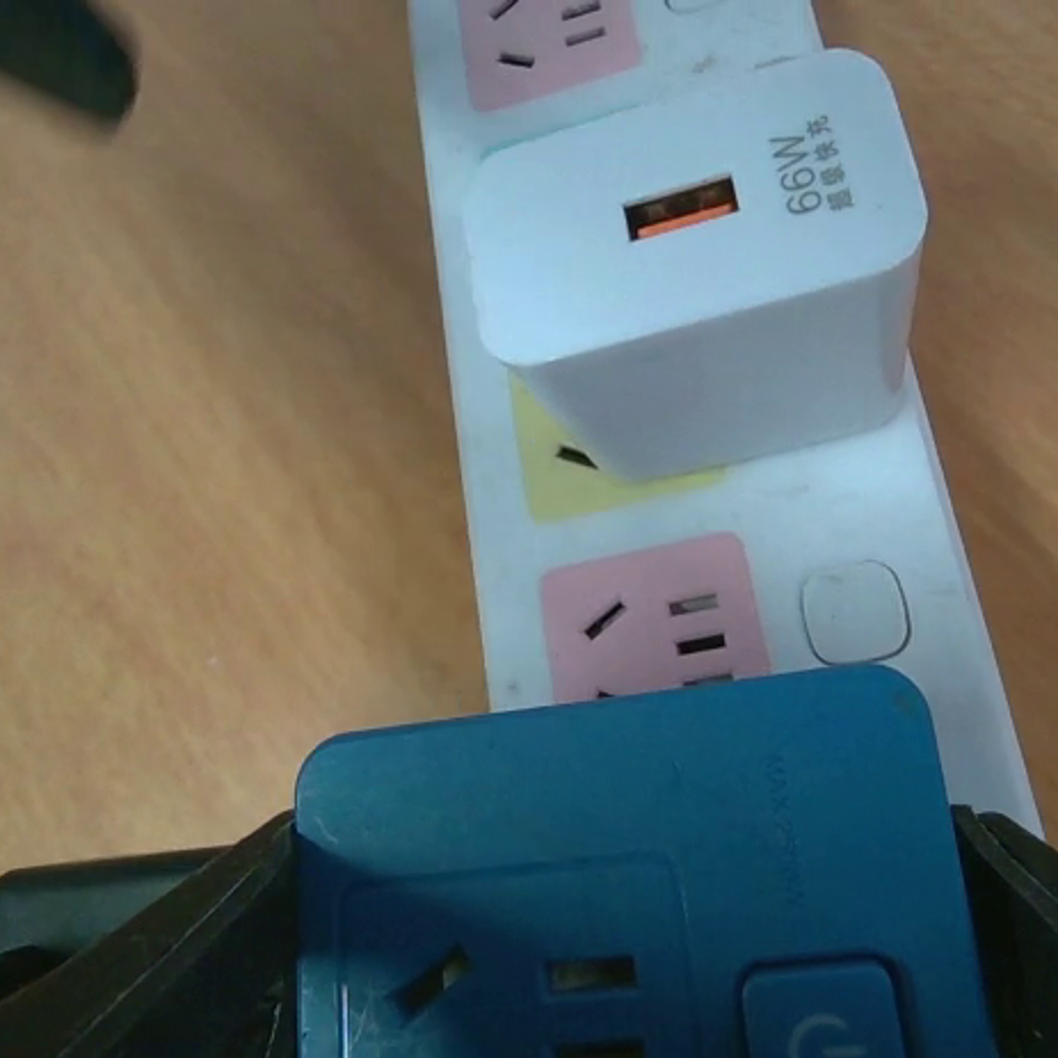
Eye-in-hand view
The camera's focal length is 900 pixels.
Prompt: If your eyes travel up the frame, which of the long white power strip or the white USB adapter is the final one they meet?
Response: The white USB adapter.

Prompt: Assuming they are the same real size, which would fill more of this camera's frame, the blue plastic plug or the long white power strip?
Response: The blue plastic plug.

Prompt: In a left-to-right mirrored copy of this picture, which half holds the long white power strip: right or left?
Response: Left.

